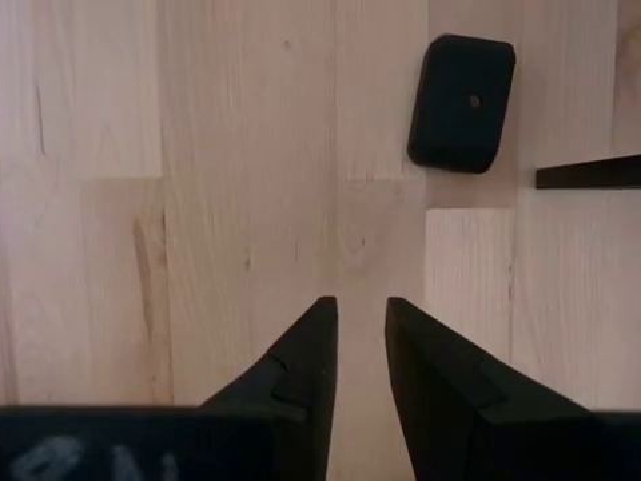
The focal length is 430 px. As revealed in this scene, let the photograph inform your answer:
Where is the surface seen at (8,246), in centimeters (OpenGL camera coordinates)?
(-17.9, -0.3, -24.4)

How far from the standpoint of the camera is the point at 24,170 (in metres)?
0.238

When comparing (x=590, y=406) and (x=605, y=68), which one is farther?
(x=590, y=406)

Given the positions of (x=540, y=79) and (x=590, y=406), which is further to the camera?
(x=590, y=406)

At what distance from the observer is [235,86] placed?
0.227 m

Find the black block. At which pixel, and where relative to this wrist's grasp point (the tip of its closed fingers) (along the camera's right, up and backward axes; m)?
(464, 103), offset (0.057, 0.083, -0.091)

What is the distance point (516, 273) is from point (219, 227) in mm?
164

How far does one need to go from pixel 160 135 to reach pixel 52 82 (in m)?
0.066

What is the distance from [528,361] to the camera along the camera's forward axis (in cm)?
23.7

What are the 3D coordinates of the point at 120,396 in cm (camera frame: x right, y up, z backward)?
(-11.7, -9.2, -25.0)

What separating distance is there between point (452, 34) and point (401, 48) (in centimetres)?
2.7

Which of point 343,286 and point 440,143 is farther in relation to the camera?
point 343,286

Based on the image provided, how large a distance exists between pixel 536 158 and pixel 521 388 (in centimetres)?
19.6

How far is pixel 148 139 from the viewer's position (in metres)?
0.232

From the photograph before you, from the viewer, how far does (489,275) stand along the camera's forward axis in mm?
233

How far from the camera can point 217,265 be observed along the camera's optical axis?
9.39 inches

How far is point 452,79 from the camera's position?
20.1cm

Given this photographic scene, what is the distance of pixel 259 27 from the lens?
0.731 ft
